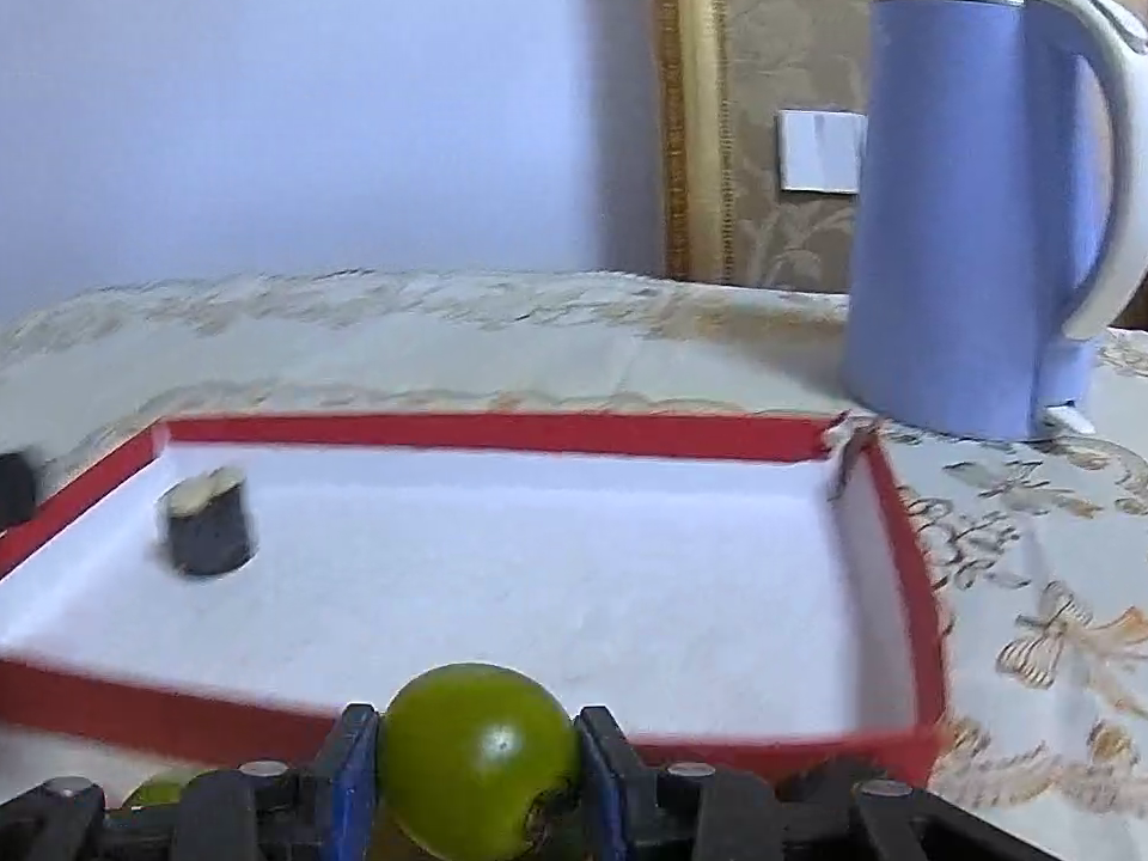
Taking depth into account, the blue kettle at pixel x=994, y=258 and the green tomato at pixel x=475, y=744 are 15.0 in apart.
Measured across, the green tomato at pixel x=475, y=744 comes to 1.1 in.
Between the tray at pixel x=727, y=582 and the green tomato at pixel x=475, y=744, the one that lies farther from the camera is the tray.
